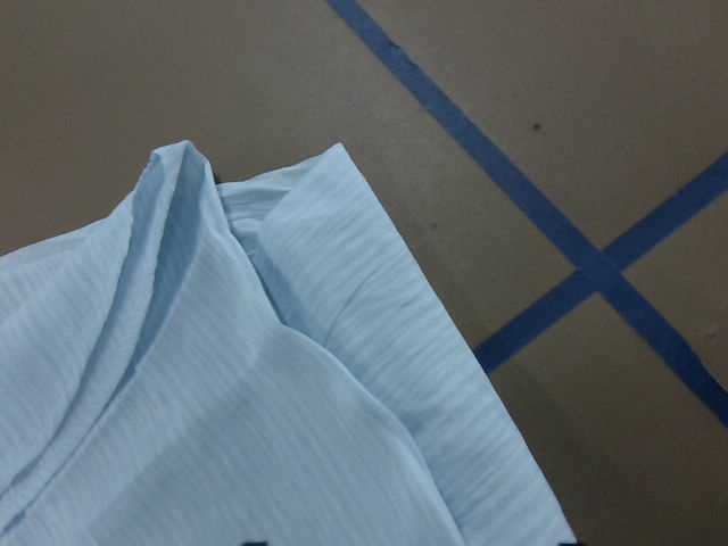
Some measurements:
camera-to-surface at 307,332 distance:
20 centimetres
shallower of the surface at 654,479 and the surface at 267,446:
the surface at 654,479
d(the surface at 484,162, the surface at 267,446):
14 centimetres
distance from camera to the surface at 448,509:
17 centimetres
estimated depth of the surface at 484,162:
21 centimetres
the surface at 40,489 distance from the surface at 654,479:
24 centimetres
